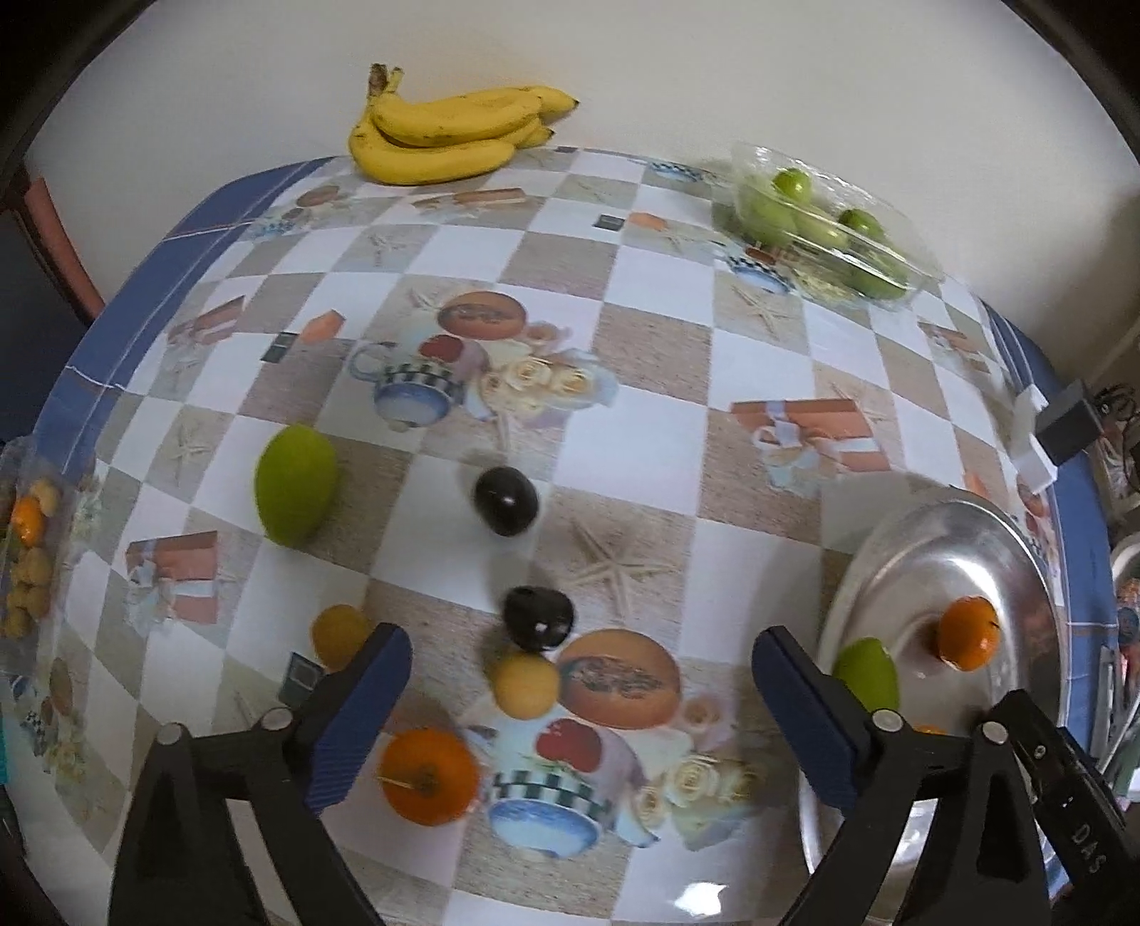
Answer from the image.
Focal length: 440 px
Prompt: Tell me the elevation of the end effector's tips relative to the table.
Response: 4.3 centimetres.

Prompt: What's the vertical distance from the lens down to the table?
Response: 17.7 centimetres.

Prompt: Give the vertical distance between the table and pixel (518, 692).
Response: 1.9 centimetres.

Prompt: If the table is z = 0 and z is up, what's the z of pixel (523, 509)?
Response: 1.8 centimetres.

